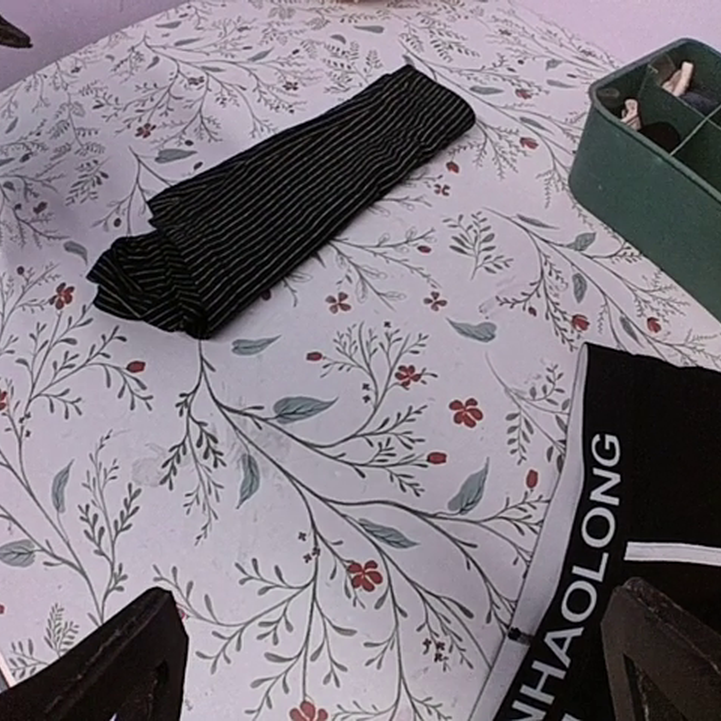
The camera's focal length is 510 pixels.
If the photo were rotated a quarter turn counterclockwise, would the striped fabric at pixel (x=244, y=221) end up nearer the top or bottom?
bottom
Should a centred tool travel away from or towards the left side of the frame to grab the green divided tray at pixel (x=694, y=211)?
away from
